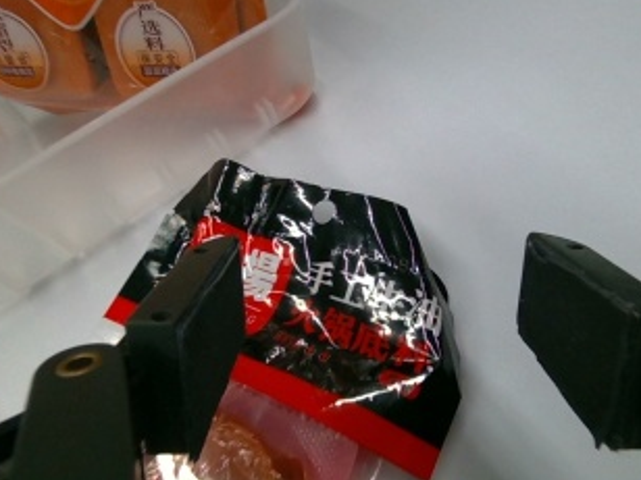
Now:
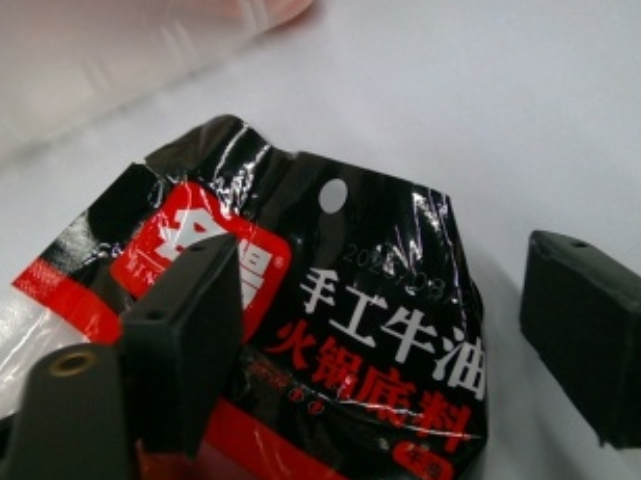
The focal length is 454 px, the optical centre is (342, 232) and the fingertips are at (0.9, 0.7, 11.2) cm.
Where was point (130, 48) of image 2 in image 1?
[185, 151]
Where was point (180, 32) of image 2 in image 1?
[217, 135]
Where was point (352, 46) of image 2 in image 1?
[341, 123]
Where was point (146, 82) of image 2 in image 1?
[196, 171]
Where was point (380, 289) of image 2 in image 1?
[364, 270]
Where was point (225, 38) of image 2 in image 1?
[249, 134]
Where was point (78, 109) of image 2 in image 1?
[152, 198]
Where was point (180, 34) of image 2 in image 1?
[217, 136]
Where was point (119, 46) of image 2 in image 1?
[178, 151]
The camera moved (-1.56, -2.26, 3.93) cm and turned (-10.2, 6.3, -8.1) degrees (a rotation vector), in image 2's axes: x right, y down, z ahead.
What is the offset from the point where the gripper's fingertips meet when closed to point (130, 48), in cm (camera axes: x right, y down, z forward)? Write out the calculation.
In image 1: (185, 151)
Lens distortion: small
Without the rotation = (185, 151) rotated by (10.2, -6.3, 8.1) degrees = (137, 30)
Disparity in y = 30 − 48 = -18 px
Pixels from centre = 30 − 232 = -202 px
Depth = (focal length × move down − pixels from centre × move ahead) / disparity = (454 × (-2.26) − (-202) × 3.93) / (-18) = (-1026.04 − (-793.86)) / (-18) = -232.18 / (-18) = 12.9 cm
Right of the camera = (x − centre x) × depth / focal length = (130 − 342) × 12.9 / 454 = -6.0 cm
Down from the camera = (y − centre y) × depth / focal length = (48 − 232) × 12.9 / 454 = -5.2 cm
Offset = (right, down, depth) − fingertips = (-6.0, -5.2, 12.9) − (0.9, 0.7, 11.2) = (-6.9, -5.9, 1.7) cm
Would the fingertips close on that exact spot? no
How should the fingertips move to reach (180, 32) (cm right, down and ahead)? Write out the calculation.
In image 1: (217, 135)
Lens distortion: small
Without the rotation = (217, 135) rotated by (10.2, -6.3, 8.1) degrees = (175, 18)
Disparity in y = 18 − 32 = -14 px
Pixels from centre = 18 − 232 = -214 px
Depth = (focal length × move down − pixels from centre × move ahead) / disparity = (454 × (-2.26) − (-214) × 3.93) / (-14) = (-1026.04 − (-841.02)) / (-14) = -185.02 / (-14) = 13.2 cm
Right of the camera = (x − centre x) × depth / focal length = (180 − 342) × 13.2 / 454 = -4.7 cm
Down from the camera = (y − centre y) × depth / focal length = (32 − 232) × 13.2 / 454 = -5.8 cm
Offset = (right, down, depth) − fingertips = (-4.7, -5.8, 13.2) − (0.9, 0.7, 11.2) = (-5.6, -6.5, 2.0) cm
Would the fingertips close on that exact spot? no
